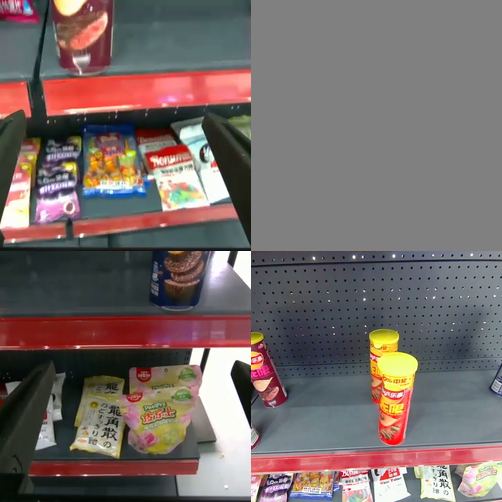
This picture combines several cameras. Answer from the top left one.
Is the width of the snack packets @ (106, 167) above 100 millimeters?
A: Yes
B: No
A
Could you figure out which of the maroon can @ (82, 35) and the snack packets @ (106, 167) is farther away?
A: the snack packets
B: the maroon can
A
